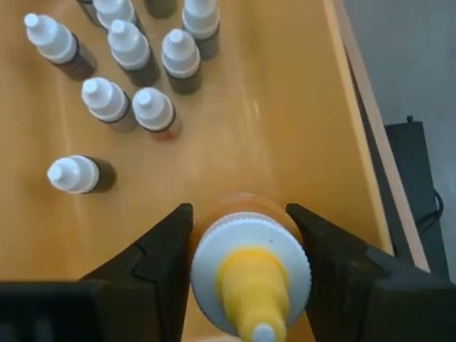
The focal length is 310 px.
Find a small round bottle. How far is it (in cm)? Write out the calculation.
Pixel: (60, 47)
Edge pixels: (46, 57), (71, 32)
Span in pixels = √((71 - 46)² + (57 - 32)²) = 35 px
Physical span ≈ 1.7 cm
Depth = focal length × physical span / span in pixels = 310 × 1.7 / 35 = 15.1 cm
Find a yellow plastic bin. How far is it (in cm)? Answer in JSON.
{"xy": [269, 142], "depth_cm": 16.0}
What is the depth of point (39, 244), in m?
0.145
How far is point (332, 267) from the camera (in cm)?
6.5
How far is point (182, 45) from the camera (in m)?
0.132
